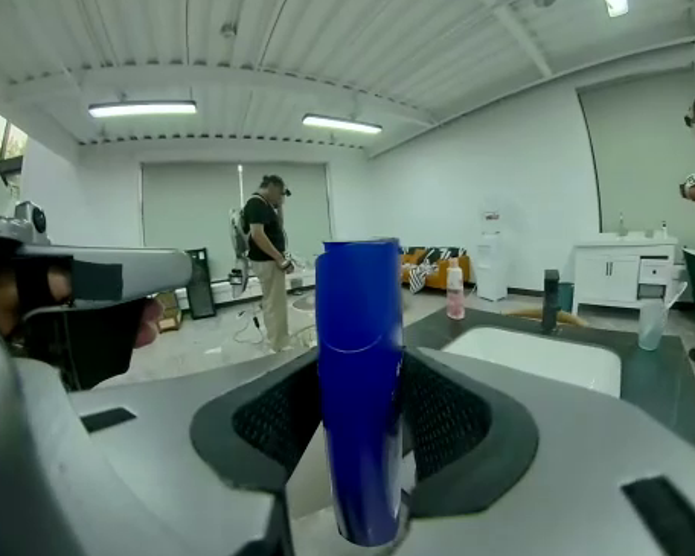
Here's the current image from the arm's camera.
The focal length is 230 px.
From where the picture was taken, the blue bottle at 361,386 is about 3.5 in away.
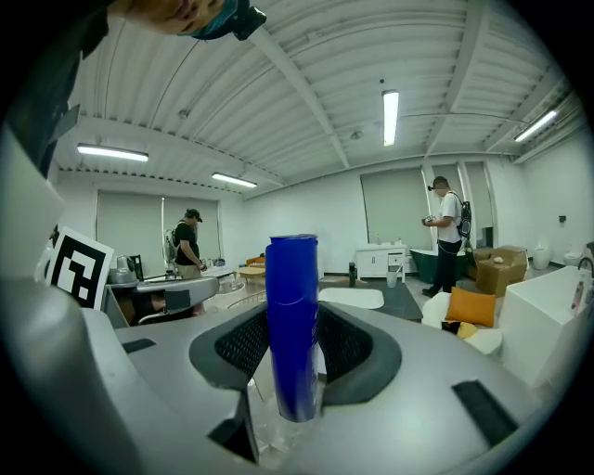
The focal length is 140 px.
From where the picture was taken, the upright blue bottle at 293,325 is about 3.1 in away.
